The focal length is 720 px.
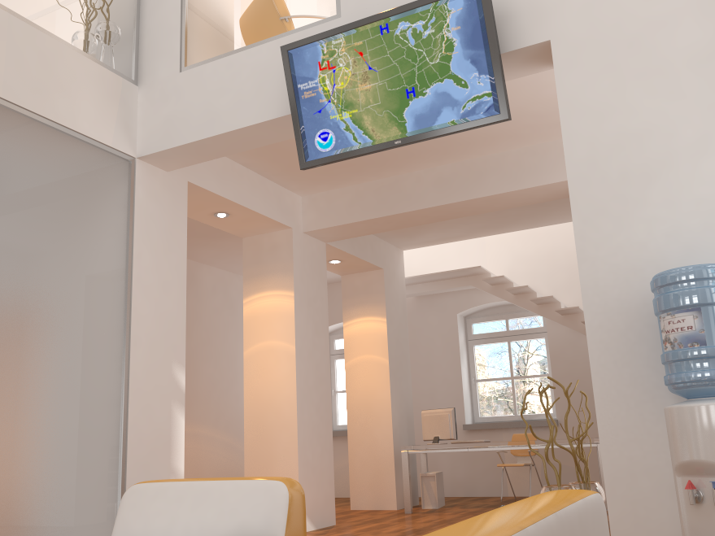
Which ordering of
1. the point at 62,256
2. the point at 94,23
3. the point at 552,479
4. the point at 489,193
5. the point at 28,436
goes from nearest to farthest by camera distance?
the point at 28,436 → the point at 62,256 → the point at 94,23 → the point at 489,193 → the point at 552,479

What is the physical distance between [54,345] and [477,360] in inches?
361

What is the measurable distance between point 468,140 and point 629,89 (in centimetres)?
264

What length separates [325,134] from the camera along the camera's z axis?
461 cm

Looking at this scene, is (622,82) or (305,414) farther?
(305,414)

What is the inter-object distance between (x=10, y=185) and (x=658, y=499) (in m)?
4.07

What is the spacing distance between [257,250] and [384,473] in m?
3.28

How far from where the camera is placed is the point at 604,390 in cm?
365

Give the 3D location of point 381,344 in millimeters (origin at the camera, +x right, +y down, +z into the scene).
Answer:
(310, 975, 9209)

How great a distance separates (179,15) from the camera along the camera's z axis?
559cm

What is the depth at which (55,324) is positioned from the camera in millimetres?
4629

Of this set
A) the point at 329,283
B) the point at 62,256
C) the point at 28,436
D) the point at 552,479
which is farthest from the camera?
the point at 329,283

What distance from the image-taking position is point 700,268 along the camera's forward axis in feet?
10.3

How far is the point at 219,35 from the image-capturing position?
5.38 metres

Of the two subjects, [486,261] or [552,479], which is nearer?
[552,479]

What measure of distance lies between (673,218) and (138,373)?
3.67 m

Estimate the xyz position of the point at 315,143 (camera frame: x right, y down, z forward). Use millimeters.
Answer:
(-273, -803, 4646)

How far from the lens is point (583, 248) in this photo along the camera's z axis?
3833 millimetres

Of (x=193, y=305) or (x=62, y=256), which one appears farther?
(x=193, y=305)

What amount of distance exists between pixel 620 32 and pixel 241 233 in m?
4.56

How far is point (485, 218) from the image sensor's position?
28.9ft

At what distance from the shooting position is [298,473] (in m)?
6.89

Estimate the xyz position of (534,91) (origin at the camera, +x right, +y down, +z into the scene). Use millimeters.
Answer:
(1377, -1372, 5623)
